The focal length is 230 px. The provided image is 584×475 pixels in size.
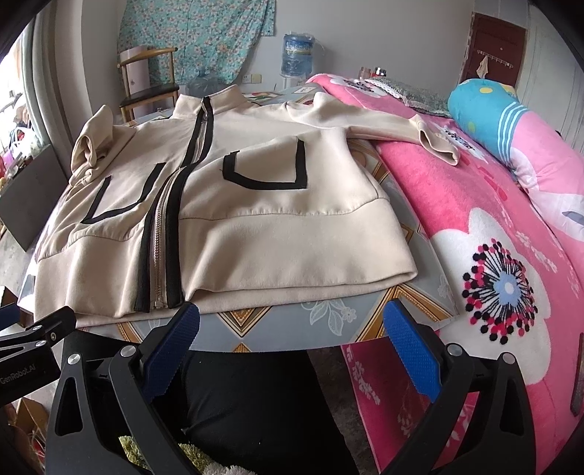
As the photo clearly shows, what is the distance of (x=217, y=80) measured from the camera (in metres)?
1.508

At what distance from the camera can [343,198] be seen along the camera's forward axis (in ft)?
0.873

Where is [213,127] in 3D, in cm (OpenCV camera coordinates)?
(-15.1, -21.3, 38.5)

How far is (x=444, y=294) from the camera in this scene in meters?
0.193

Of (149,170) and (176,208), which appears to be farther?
(149,170)

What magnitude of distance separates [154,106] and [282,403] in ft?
7.142

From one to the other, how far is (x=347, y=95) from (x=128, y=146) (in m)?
0.594

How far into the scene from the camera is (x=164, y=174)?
28.5 centimetres

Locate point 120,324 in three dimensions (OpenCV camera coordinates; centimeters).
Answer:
(-16.1, 8.1, 15.7)

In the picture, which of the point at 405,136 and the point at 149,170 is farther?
the point at 405,136

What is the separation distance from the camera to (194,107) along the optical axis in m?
0.431

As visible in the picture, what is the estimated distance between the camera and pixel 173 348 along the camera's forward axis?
7.7 cm

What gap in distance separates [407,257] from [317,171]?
0.543ft

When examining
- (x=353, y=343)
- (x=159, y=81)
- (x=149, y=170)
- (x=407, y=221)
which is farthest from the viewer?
(x=159, y=81)

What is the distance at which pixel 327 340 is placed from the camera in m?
0.170

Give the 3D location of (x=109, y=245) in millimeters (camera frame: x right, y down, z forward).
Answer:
(-205, 9, 193)

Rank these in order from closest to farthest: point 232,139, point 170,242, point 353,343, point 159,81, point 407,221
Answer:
1. point 353,343
2. point 170,242
3. point 407,221
4. point 232,139
5. point 159,81

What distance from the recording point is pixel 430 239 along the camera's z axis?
0.897 ft

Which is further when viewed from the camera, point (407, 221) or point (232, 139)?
point (232, 139)

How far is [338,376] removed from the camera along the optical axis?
0.554m

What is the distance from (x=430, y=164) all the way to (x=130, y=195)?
1.565 feet

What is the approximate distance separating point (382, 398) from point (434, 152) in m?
0.513

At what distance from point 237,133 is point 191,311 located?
0.342 metres
